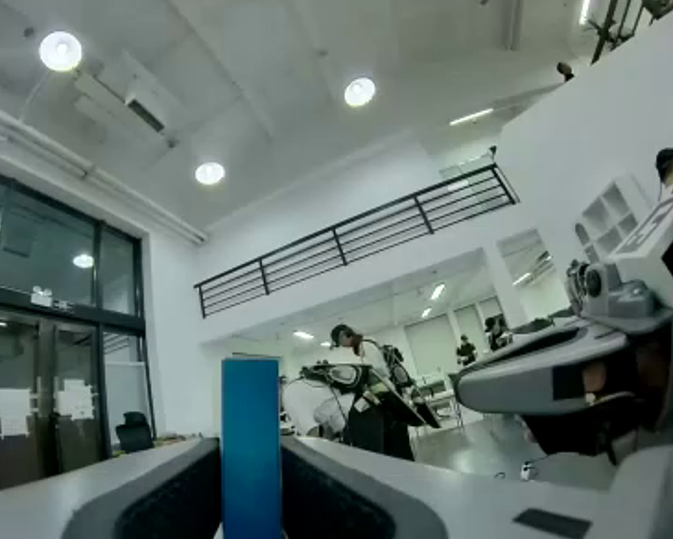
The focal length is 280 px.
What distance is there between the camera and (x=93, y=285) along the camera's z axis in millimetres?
3170

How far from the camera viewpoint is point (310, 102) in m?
4.943

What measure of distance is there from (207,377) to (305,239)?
3.175 m

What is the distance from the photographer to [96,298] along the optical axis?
10.257ft

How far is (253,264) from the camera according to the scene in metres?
5.193

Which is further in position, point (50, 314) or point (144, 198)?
point (144, 198)

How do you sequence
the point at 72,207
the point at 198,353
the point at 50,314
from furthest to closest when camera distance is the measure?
the point at 198,353 > the point at 72,207 > the point at 50,314

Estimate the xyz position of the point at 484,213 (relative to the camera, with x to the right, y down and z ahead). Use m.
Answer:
(2.401, -0.921, 4.559)

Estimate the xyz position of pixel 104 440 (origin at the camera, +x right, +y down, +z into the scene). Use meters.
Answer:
(-2.889, 2.230, 2.335)

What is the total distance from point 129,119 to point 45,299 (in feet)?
9.428

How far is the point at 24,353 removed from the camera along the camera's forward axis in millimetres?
1766

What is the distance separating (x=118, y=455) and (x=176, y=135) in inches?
212.89

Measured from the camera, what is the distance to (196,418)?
12.500 feet

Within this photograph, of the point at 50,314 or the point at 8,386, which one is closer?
the point at 8,386

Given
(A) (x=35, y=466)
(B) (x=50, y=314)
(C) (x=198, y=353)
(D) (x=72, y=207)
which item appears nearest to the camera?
(A) (x=35, y=466)

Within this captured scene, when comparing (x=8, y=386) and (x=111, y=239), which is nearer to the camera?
(x=8, y=386)

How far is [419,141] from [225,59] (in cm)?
377.1

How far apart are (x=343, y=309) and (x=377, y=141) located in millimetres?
3377

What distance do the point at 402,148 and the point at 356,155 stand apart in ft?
2.955

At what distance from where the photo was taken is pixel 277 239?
5298mm

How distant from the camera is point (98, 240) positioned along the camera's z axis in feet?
11.514

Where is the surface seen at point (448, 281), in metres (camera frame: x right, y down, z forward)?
(2.187, 0.203, 5.536)

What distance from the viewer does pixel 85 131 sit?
3227 millimetres
